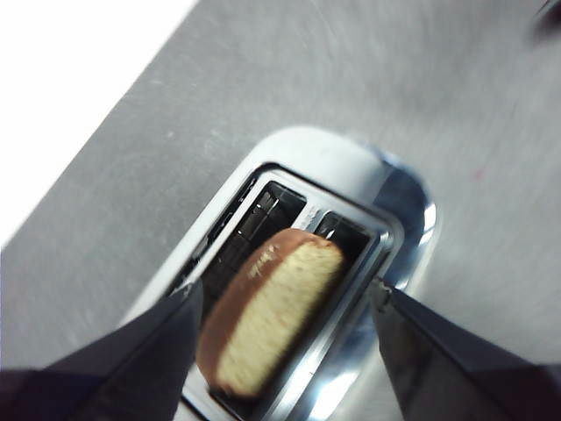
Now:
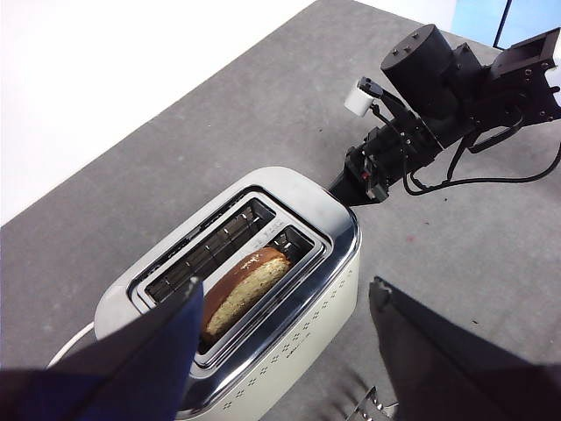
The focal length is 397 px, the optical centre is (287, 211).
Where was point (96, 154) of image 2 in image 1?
[74, 151]
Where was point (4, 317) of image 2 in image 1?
[23, 363]
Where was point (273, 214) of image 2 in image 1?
[303, 199]
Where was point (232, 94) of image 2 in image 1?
[212, 37]
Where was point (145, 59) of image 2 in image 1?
[94, 19]
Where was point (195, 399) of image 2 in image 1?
out of view
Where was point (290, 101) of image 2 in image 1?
[284, 28]
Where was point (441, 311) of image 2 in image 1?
[539, 262]
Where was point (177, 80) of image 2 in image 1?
[142, 36]
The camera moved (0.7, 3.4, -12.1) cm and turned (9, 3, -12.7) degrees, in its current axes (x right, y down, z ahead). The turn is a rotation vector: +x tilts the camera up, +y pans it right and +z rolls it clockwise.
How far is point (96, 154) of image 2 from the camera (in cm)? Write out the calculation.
Same point in image 1: (74, 151)
Lens distortion: small
Corrected for the turn = (74, 151) rotated by (-9, -3, 12.7) degrees = (63, 165)
Shift in x = 63 − 96 = -33 px
Pixels from centre = 63 − 287 = -224 px
Depth = (focal length × move right − pixels from centre × move ahead) ÷ shift = (397 × 0.7 − (-224) × (-12.1)) ÷ (-33) = (277.9 − 2710.4) ÷ (-33) = -2432.5 ÷ (-33) = 73.7 cm
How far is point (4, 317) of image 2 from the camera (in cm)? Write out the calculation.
Same point in image 1: (23, 363)
Lens distortion: small
Corrected for the turn = (23, 363) rotated by (-9, -3, 12.7) degrees = (-65, 374)
Shift in x = -65 − 4 = -69 px
Pixels from centre = -65 − 287 = -352 px
Depth = (focal length × move right − pixels from centre × move ahead) ÷ shift = (397 × 0.7 − (-352) × (-12.1)) ÷ (-69) = (277.9 − 4259.2) ÷ (-69) = -3981.3 ÷ (-69) = 57.7 cm
